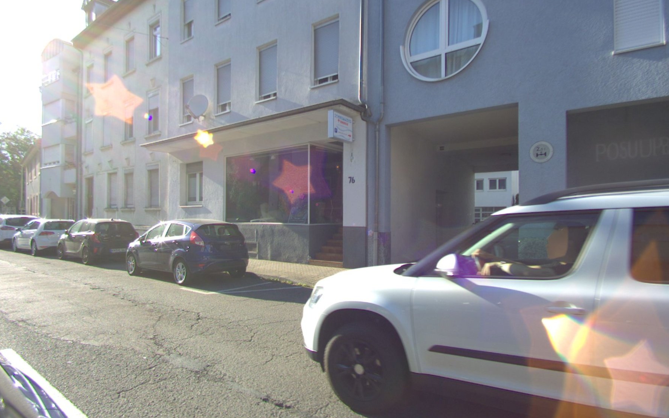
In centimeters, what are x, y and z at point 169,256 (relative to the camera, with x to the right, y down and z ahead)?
(-378, 107, 850)

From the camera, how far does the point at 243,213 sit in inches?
513

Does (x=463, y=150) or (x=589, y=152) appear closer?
(x=589, y=152)

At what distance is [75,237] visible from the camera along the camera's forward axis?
1293cm

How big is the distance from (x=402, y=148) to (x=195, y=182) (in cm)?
968

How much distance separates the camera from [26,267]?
1287 centimetres

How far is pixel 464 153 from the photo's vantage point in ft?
42.9

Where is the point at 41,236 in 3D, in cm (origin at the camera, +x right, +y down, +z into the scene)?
(-1169, 105, 1475)

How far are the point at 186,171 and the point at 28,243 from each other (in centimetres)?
691

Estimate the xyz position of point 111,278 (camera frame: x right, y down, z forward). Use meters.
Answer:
(-6.29, 1.90, 10.42)

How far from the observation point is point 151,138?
55.5ft

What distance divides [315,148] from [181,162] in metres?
6.72

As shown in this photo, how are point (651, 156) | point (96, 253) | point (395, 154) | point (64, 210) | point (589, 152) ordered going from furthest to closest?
point (64, 210), point (96, 253), point (395, 154), point (589, 152), point (651, 156)

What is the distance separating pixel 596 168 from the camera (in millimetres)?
8042

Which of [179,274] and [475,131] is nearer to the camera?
[179,274]

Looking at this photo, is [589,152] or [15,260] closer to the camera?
[589,152]

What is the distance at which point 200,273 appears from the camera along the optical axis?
26.3 feet

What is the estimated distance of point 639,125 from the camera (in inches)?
303

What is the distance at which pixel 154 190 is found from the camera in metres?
16.5

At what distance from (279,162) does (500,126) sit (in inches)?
269

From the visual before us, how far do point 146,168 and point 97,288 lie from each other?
360 inches

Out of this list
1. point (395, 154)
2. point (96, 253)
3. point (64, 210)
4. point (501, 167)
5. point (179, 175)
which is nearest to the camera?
point (395, 154)

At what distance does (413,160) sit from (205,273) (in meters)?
6.96
